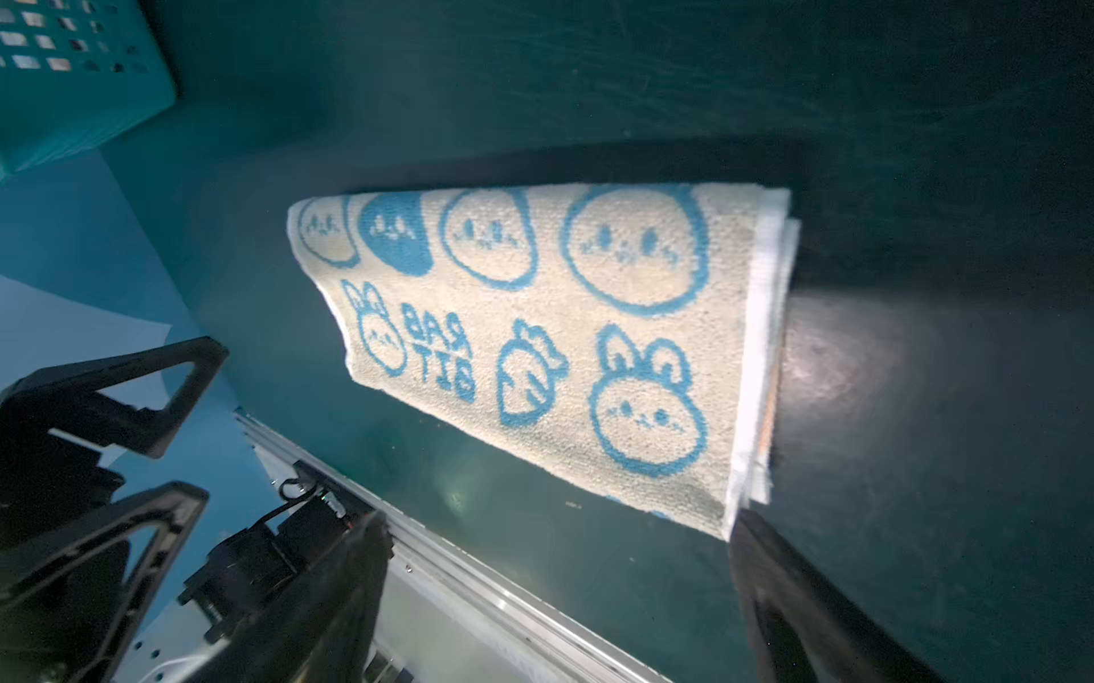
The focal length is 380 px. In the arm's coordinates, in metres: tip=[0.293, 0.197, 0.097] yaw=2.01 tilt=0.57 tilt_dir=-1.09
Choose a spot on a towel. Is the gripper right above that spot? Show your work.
Towel: at (567, 316)
Where the gripper would land: (643, 384)
Offset right in the image ≈ -0.032 m
Offset up in the image ≈ 0.019 m
Image right, in the arm's axes = (cos(yaw), sin(yaw)) = (cos(2.01), sin(2.01)) = (-0.425, 0.905)
Image up, in the arm's axes = (-sin(yaw), cos(yaw)) = (-0.905, -0.425)
Move = offset right · image right + offset up · image up = -0.032 · (-0.425, 0.905) + 0.019 · (-0.905, -0.425) = (-0.004, -0.037) m
Target = tip + move = (0.293, 0.197) + (-0.004, -0.037) = (0.289, 0.160) m
Distance to move = √((-0.004)² + (-0.037)²) = 0.037 m
Lined up (within 0.02 m)? 0.037 ≥ 0.02, so no
